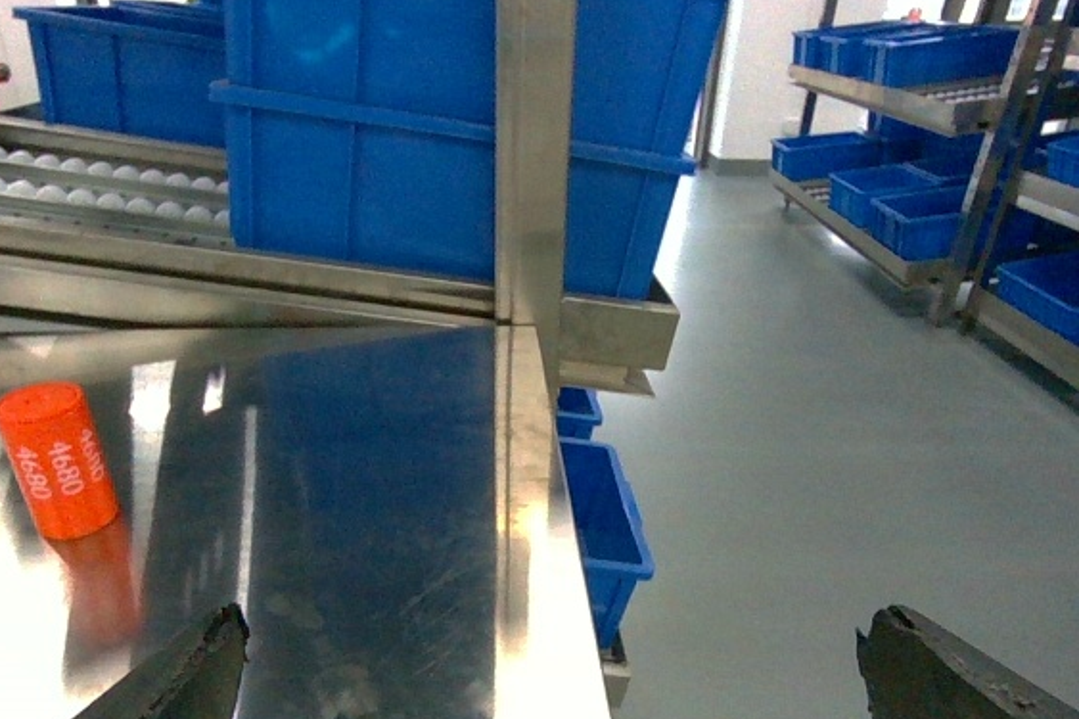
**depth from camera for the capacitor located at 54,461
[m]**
0.432 m.

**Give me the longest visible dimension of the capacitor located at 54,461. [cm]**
9.5 cm.

